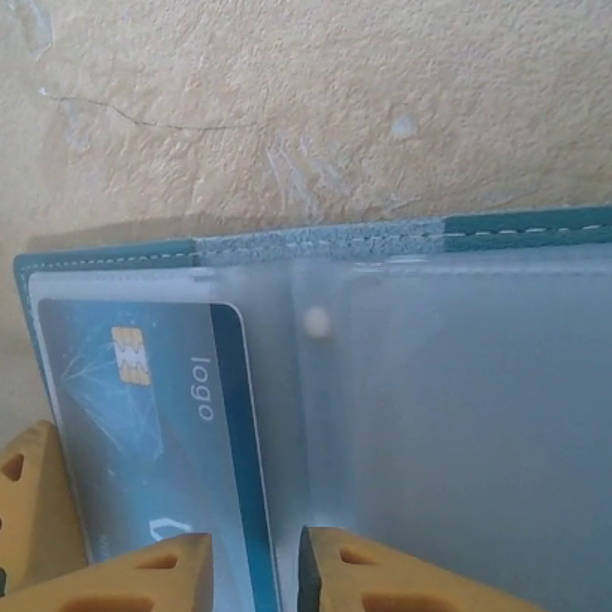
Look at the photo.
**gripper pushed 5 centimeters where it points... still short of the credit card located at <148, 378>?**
no

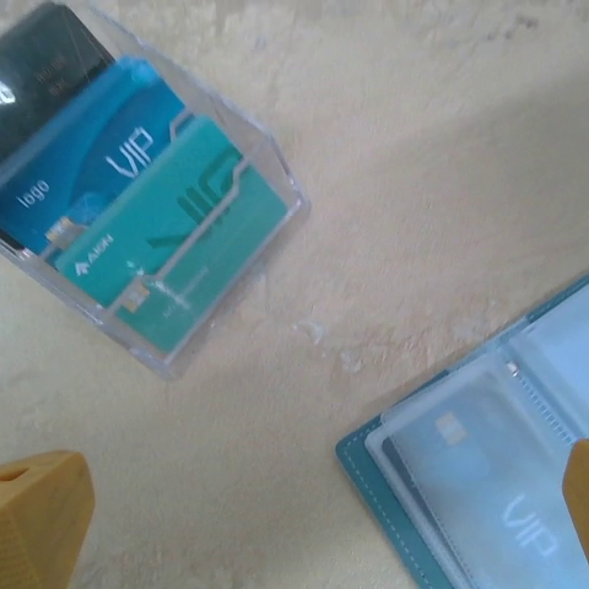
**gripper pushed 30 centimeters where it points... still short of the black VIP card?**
no

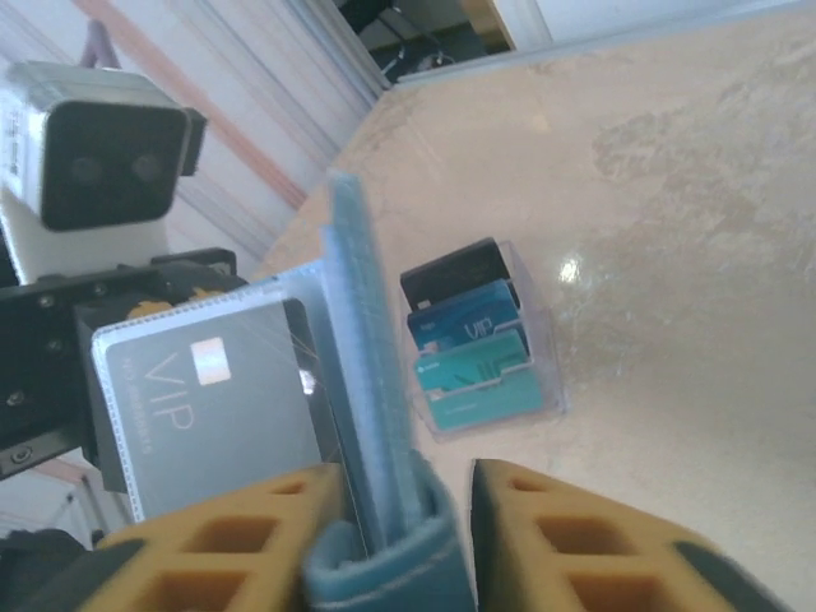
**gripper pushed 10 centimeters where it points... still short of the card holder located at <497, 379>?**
yes

